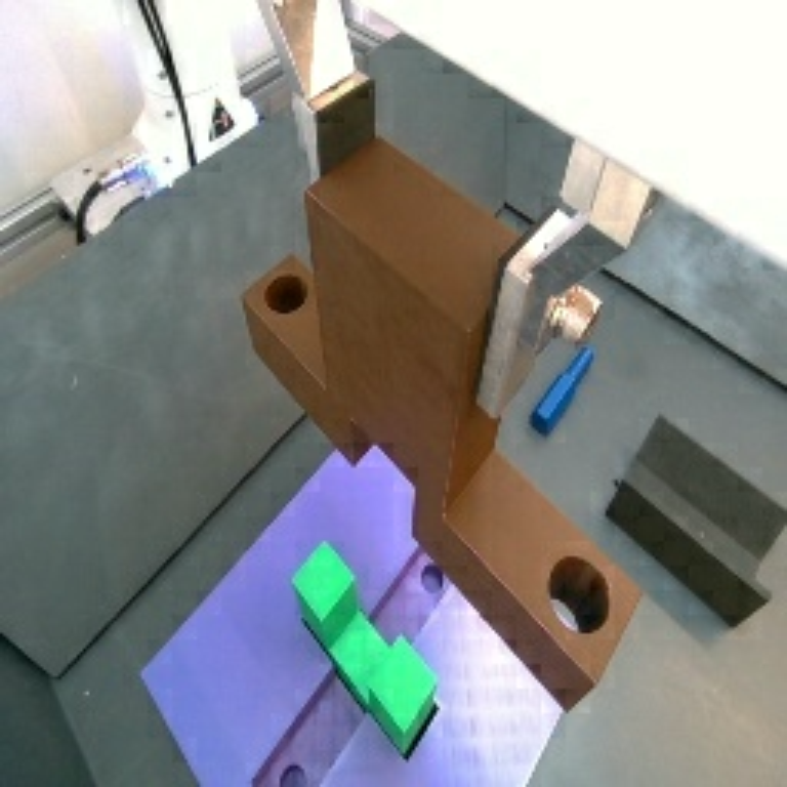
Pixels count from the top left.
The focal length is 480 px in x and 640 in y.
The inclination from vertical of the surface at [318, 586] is 89°.
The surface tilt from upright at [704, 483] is 39°.
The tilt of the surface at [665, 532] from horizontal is 89°.
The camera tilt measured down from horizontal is 52°.
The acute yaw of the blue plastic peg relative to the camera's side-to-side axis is 47°.
